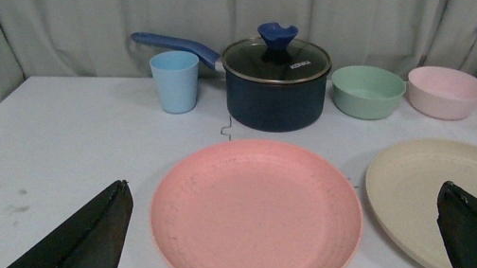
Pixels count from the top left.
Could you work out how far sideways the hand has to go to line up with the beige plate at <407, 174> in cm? 20.0 to the right
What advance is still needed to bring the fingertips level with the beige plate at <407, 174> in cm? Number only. 29.0
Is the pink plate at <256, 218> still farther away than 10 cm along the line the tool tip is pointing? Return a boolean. True
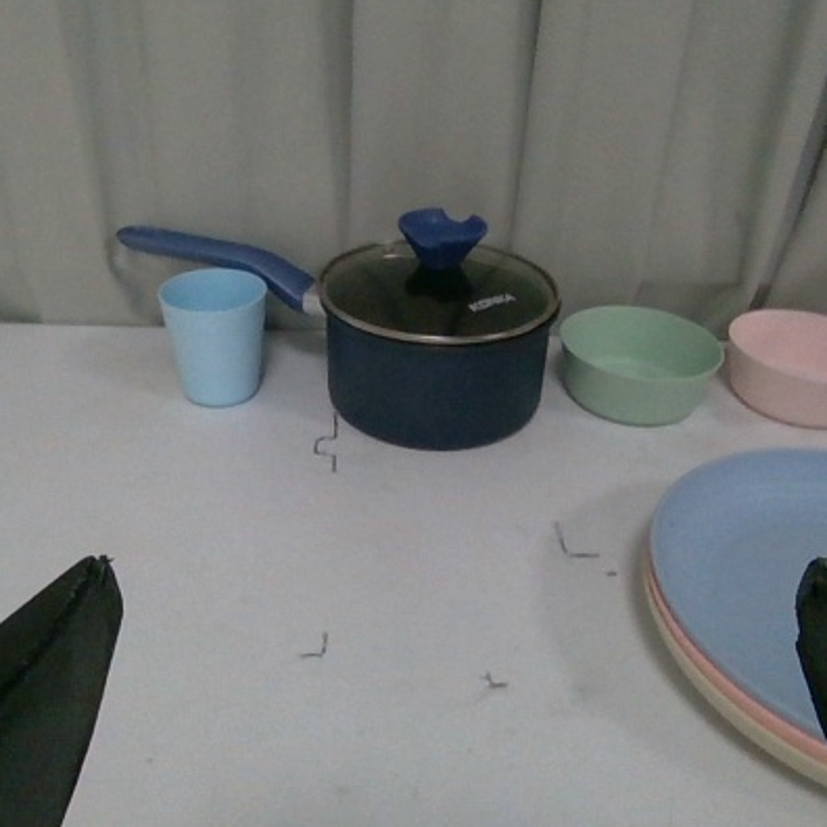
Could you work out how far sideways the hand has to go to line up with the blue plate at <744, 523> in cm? 21.2 to the right
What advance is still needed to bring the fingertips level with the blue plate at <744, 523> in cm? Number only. 30.2
